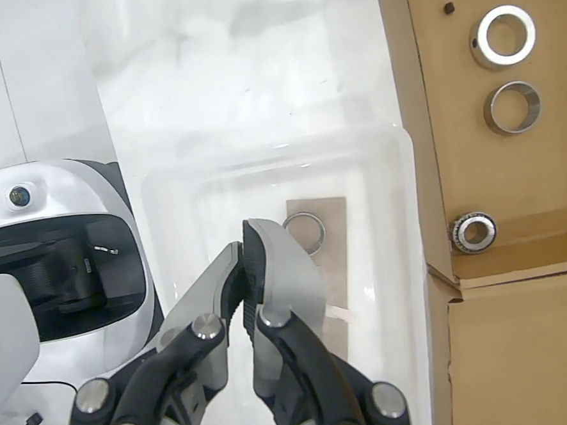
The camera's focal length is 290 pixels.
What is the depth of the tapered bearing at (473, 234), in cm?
29.0
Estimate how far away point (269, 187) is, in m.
0.310
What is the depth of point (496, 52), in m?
0.254
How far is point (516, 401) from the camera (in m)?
0.315
